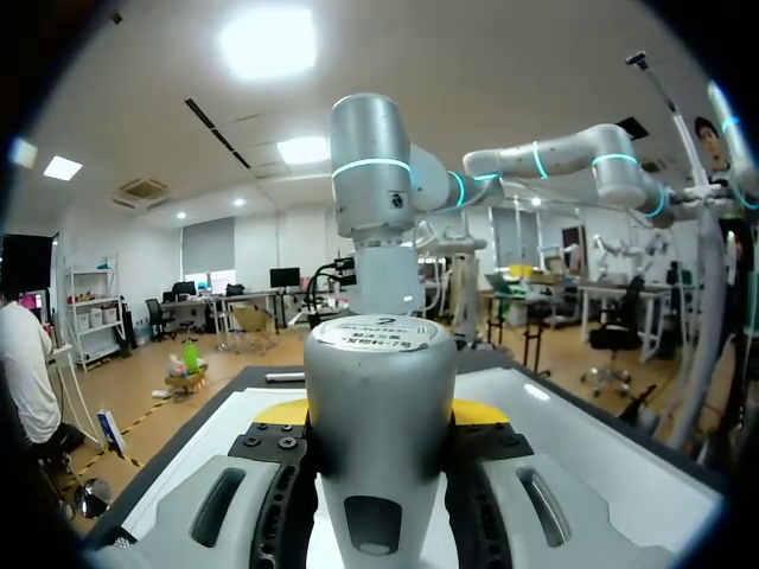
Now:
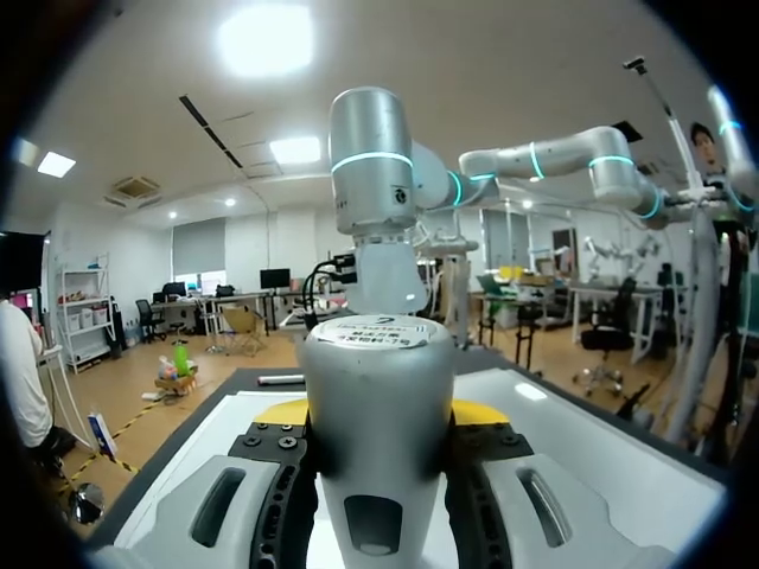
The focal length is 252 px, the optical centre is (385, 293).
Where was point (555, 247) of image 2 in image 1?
[564, 244]
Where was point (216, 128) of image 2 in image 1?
[223, 130]
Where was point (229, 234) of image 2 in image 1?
[238, 233]
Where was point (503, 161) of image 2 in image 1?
[506, 161]
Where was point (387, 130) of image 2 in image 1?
[384, 137]
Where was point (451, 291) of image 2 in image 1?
[459, 289]
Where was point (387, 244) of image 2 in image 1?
[385, 247]
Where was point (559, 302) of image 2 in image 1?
[568, 301]
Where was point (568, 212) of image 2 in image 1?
[577, 209]
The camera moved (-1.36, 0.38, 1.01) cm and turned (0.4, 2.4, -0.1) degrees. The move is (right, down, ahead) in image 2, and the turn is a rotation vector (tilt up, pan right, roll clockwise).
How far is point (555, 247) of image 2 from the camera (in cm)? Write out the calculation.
Match in image 1: (564, 244)
Lens distortion: too large to triangulate
Estimated depth ≈ 449.2 cm
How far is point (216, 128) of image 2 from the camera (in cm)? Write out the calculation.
Match in image 1: (223, 130)
Lens distortion: too large to triangulate
Estimated depth ≈ 174.2 cm
